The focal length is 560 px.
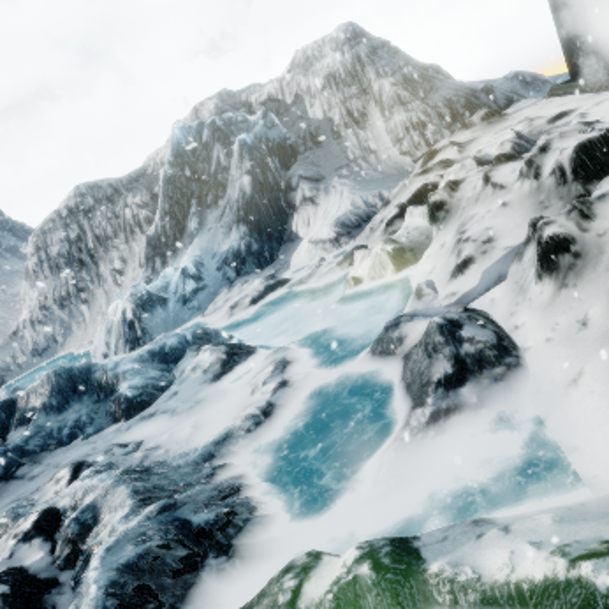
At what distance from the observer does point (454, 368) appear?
18.1ft

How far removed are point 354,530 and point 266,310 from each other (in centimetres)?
904

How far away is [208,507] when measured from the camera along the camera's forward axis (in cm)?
550

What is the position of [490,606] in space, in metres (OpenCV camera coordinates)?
(1.09, 1.77, 3.03)

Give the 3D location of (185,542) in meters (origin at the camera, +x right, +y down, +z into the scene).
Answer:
(-1.05, 2.18, 5.13)

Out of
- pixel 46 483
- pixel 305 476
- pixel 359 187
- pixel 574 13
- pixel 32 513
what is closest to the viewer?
pixel 305 476

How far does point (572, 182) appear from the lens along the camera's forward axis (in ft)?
24.2

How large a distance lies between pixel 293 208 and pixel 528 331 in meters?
13.5

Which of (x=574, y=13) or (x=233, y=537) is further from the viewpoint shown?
(x=574, y=13)

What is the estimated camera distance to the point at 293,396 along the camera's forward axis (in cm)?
759

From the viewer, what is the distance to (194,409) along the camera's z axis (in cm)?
896

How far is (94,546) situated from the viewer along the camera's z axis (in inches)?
225

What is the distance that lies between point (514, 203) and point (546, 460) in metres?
5.18

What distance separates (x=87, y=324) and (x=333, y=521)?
66.1 ft

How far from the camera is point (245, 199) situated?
61.6ft

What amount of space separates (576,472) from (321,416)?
365cm

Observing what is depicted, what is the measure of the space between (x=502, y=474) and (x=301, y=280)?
373 inches

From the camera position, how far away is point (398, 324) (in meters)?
7.32

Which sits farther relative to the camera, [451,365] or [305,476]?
[305,476]

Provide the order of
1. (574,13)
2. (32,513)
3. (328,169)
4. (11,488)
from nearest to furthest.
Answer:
(32,513) → (11,488) → (574,13) → (328,169)

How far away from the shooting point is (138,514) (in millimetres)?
5811

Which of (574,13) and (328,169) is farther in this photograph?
(328,169)

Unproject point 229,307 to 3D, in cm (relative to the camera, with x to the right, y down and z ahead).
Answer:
(-177, 12, 1448)
